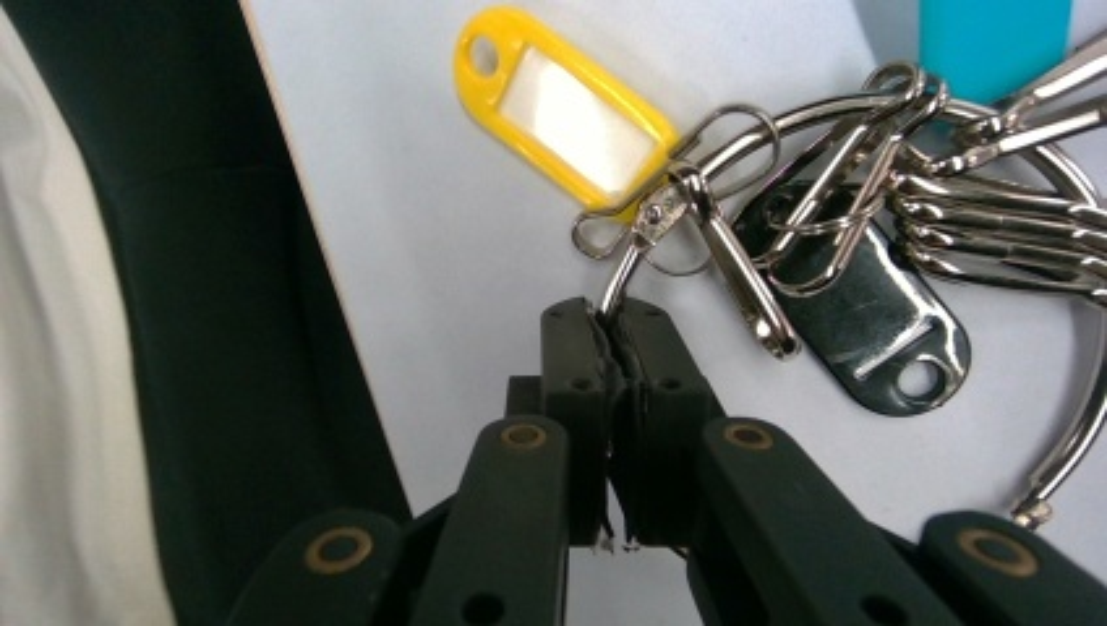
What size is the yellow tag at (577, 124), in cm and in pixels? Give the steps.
Physical span ≈ 4.4 cm
Edges: (463, 34), (645, 178)
Span in pixels = √((645 - 463)² + (178 - 34)²) = 232 px
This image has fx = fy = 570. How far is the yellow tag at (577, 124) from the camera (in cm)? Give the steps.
Depth = focal length × physical span / span in pixels = 570 × 4.4 / 232 = 10.8 cm
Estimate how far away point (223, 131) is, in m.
0.197
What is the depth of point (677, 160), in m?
0.099
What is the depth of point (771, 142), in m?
0.098
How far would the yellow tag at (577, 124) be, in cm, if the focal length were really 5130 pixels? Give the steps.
Depth = focal length × physical span / span in pixels = 5130 × 4.4 / 232 = 97.3 cm
